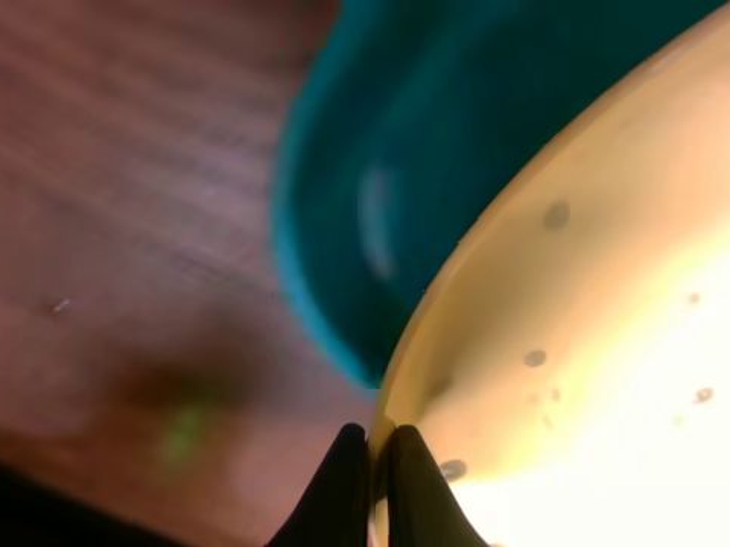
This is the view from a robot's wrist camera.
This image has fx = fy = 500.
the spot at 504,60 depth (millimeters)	76
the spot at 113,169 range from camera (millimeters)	102
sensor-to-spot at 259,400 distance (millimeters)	133
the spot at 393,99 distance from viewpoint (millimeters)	80
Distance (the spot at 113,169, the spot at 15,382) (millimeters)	80
